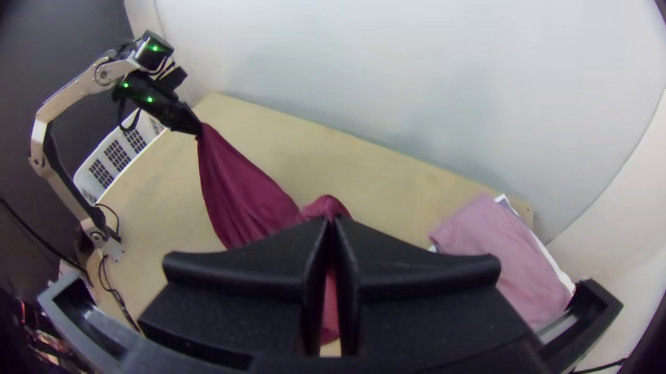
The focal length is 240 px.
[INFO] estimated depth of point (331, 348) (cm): 31.0
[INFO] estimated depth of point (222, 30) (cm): 67.8
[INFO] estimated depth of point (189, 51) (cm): 84.4
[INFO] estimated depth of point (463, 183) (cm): 54.0
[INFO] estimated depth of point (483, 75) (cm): 42.1
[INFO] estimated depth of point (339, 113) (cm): 70.5
